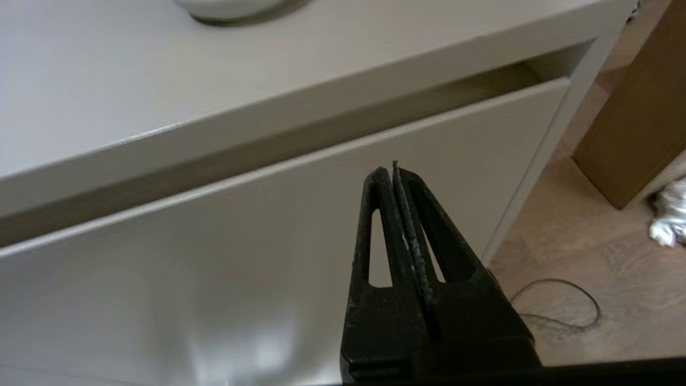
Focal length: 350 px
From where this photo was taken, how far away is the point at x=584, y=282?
Around 1048 millimeters.
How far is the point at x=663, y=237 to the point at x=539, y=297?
Around 469 millimeters.
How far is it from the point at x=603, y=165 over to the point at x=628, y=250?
Around 287 millimeters.
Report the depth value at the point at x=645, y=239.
Around 1103 millimeters.
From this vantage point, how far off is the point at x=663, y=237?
Around 1091 millimeters.
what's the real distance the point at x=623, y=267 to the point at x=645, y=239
Around 136 millimeters.
